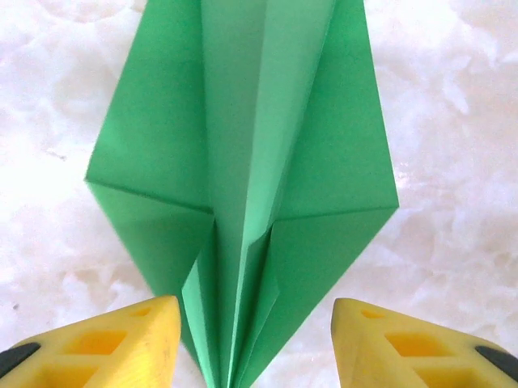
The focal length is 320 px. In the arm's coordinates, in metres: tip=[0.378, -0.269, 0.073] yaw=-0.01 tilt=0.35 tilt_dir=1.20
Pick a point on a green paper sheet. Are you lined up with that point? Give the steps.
Green paper sheet: pixel (239, 177)
Where the gripper would land: (247, 280)
Gap right in the image ≈ -0.003 m
Gap up in the image ≈ 0.039 m
Image right, in the arm's axes = (cos(yaw), sin(yaw)) = (cos(-0.01), sin(-0.01)) = (1.000, -0.010)
Image up, in the arm's axes = (-sin(yaw), cos(yaw)) = (0.010, 1.000)
Move = gap right * image right + gap up * image up = -0.003 * (1.000, -0.010) + 0.039 * (0.010, 1.000) = (-0.003, 0.039) m
Goal = tip + move = (0.378, -0.269) + (-0.003, 0.039) = (0.375, -0.230) m
Distance to move = sqrt((-0.003)^2 + 0.039^2) = 0.039 m
Lined up (within 0.02 m)? 0.039 >= 0.02, so no
